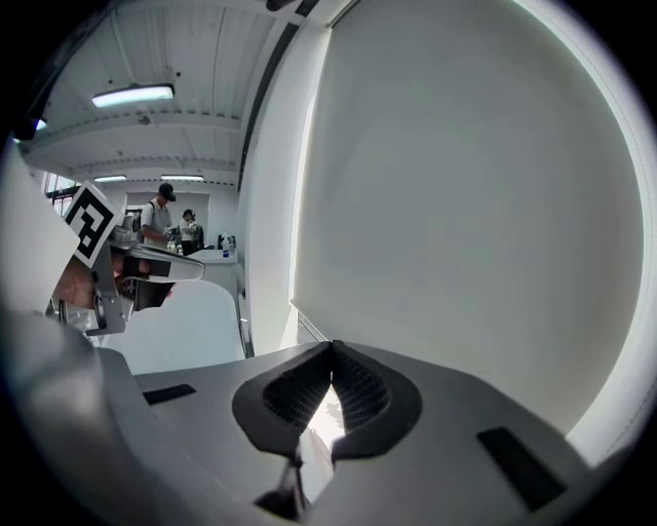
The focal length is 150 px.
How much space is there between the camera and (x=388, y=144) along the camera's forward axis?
244 mm

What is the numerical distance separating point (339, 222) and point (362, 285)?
0.166 metres

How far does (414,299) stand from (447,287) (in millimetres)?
55

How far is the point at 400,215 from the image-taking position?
23.9 centimetres

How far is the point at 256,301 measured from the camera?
574 mm

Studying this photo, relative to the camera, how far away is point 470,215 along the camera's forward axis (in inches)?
5.97

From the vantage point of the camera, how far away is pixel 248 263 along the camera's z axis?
1.823 feet

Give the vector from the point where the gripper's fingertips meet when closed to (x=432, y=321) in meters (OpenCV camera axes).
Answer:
(0.153, 0.029, 0.088)

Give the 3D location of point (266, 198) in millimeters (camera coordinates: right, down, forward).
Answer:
(-240, -244, 533)

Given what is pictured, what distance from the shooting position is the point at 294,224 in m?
0.600

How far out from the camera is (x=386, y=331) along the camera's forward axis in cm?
26.2

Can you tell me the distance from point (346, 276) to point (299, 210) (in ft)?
1.195

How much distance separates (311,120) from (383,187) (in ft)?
1.820

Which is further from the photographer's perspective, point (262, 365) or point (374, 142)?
point (374, 142)

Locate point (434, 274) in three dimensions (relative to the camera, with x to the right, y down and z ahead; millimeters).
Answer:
(146, 15, 195)

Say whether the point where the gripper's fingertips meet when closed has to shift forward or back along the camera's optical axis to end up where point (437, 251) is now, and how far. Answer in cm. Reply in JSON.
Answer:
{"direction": "forward", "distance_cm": 8.5}

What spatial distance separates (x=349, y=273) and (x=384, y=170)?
22.5 cm

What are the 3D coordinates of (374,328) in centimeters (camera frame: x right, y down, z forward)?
(8.4, 12.4, 28.6)

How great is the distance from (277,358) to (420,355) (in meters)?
0.231

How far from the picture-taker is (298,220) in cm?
58.7

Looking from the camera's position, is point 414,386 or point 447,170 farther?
point 447,170

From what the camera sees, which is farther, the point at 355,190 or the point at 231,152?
the point at 231,152

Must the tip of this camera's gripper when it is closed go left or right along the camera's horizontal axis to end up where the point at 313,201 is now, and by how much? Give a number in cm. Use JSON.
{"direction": "left", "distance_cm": 4.9}

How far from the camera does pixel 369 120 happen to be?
0.275 m

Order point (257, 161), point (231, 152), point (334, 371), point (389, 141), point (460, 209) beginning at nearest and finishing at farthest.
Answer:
point (334, 371) → point (460, 209) → point (389, 141) → point (257, 161) → point (231, 152)

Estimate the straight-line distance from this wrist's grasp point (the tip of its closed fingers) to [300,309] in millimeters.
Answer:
499

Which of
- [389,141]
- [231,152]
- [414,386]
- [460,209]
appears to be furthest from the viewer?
[231,152]
